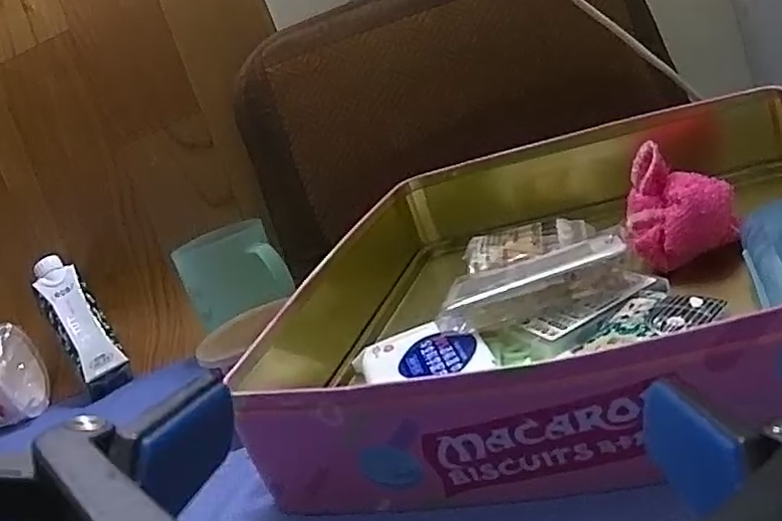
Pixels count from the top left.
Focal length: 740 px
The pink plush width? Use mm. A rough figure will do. About 64 mm, judging by the image.
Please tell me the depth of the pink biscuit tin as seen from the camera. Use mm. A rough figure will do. Somewhere near 259 mm.
